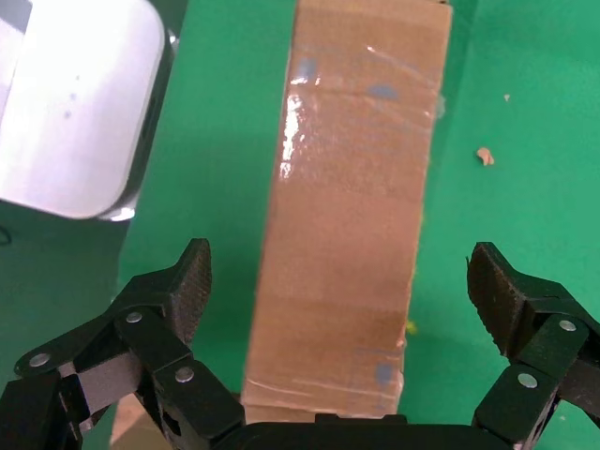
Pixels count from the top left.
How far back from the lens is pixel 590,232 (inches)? Pixel 590,232 is at a depth of 14.4 in.
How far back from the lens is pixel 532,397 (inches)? Pixel 532,397 is at a depth of 3.0 in.
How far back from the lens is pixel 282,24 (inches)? Pixel 282,24 is at a depth of 16.2 in.
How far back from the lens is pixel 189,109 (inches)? Pixel 189,109 is at a depth of 16.6 in.
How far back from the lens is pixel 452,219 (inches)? Pixel 452,219 is at a depth of 15.0 in.
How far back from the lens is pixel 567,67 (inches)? Pixel 567,67 is at a depth of 14.7 in.
